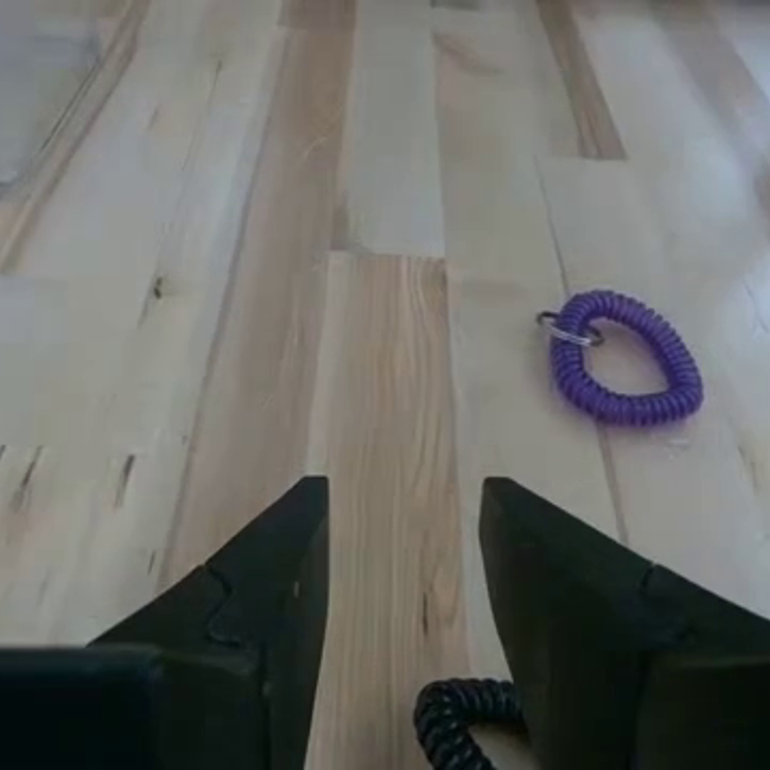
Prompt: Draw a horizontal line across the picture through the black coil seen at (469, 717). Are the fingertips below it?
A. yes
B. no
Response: B

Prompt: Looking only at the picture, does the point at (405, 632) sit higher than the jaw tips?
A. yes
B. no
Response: B

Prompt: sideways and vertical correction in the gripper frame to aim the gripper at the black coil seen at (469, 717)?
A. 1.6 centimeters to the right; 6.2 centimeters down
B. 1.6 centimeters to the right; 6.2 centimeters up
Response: A

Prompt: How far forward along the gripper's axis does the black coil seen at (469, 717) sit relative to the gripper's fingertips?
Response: 2.0 centimeters

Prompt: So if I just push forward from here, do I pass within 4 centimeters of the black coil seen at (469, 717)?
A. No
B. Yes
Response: A

